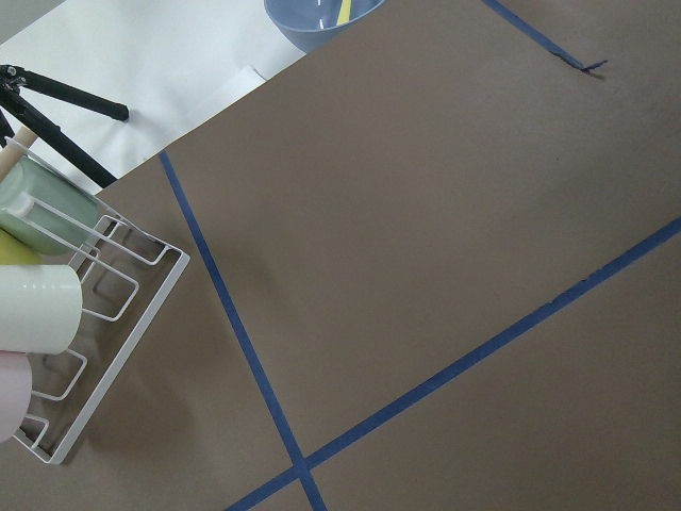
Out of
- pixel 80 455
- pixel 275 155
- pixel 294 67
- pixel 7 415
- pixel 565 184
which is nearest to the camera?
pixel 7 415

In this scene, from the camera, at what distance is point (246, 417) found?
0.42 metres

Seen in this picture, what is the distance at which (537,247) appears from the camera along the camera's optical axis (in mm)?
406

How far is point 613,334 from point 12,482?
0.54 meters

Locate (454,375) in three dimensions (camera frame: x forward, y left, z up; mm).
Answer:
(384, -88, -91)

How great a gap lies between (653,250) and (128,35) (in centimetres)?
90.3

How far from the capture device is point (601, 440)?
1.108ft

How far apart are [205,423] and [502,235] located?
0.30m

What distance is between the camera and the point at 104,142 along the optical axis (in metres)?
0.79

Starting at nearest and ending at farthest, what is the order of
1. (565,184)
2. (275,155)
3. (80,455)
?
(565,184), (80,455), (275,155)

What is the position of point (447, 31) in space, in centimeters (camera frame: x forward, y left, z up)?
(53.4, -11.5, 24.5)

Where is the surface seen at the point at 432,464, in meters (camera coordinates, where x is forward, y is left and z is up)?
(0.363, -0.067, -0.151)

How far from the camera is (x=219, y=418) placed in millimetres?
426

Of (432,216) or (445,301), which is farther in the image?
(432,216)

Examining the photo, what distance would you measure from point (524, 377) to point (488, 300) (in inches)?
2.56

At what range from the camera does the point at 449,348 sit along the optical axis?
1.293 ft

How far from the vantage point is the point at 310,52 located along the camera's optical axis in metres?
0.58

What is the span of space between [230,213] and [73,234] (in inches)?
5.75

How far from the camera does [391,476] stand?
36.8cm

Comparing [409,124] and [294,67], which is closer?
[409,124]

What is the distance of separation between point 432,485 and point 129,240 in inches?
15.48

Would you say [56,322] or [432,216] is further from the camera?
[432,216]

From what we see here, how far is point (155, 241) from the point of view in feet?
1.71
